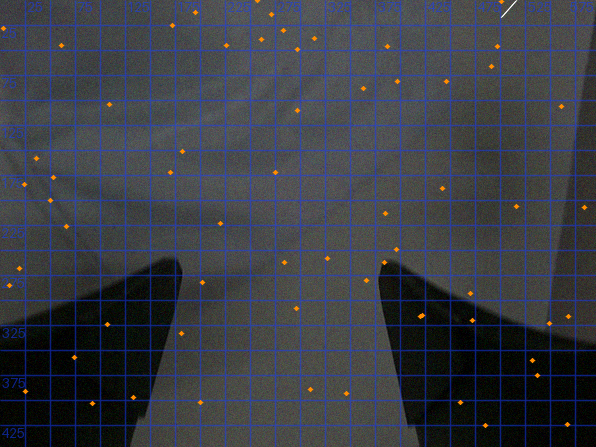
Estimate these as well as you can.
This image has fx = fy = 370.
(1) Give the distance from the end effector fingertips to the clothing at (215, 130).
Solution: roughly 131mm
